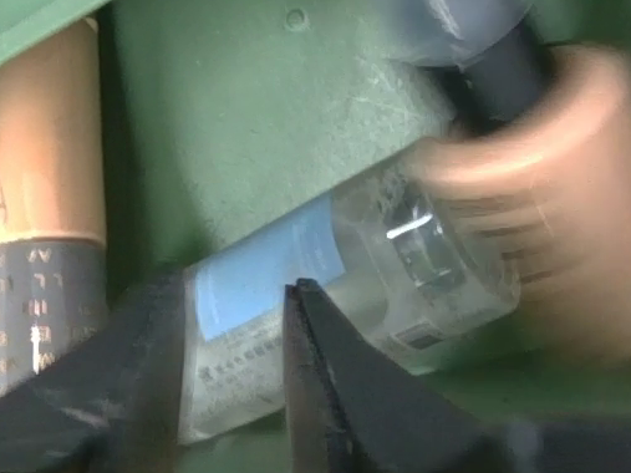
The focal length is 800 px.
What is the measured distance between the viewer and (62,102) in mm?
195

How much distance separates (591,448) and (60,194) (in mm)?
172

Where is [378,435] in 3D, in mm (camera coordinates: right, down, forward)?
(6, 19, 78)

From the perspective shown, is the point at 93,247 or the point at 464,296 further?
the point at 93,247

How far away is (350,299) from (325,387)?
0.249ft

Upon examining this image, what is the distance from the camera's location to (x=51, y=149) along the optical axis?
0.627 ft

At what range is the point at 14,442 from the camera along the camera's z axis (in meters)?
0.071

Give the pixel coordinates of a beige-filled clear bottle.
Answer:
[590,222]

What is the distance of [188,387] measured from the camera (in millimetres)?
190

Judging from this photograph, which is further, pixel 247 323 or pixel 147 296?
pixel 247 323

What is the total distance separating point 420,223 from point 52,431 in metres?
0.103

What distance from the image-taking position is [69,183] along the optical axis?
19.2cm

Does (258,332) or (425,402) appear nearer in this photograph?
(425,402)

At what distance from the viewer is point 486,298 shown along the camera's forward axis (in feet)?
0.539

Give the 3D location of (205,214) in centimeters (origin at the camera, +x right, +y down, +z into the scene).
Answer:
(-3.1, -0.6, 22.0)

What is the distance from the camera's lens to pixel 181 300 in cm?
14.6

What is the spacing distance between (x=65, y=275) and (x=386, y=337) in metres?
0.077

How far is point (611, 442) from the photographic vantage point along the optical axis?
1.38 inches
